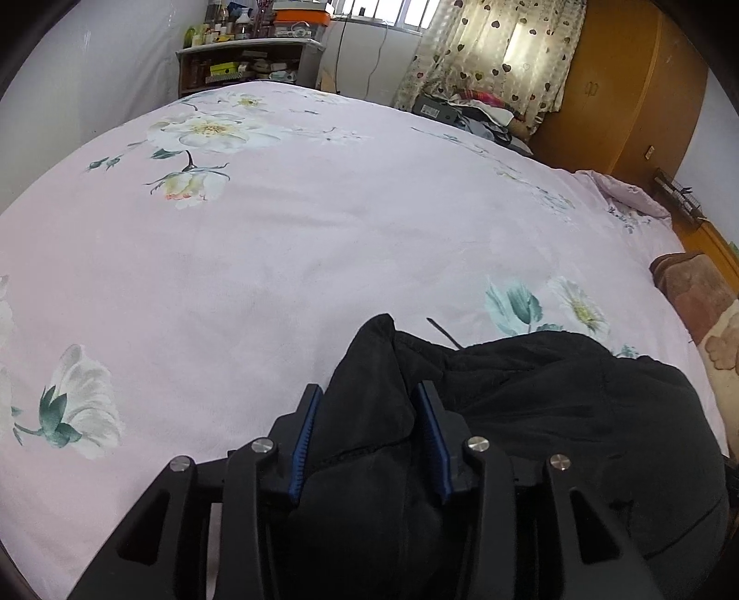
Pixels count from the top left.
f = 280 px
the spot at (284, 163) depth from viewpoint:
27cm
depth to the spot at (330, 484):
9cm
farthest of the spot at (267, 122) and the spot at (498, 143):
the spot at (498, 143)
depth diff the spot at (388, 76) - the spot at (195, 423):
113cm
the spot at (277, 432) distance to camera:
9cm
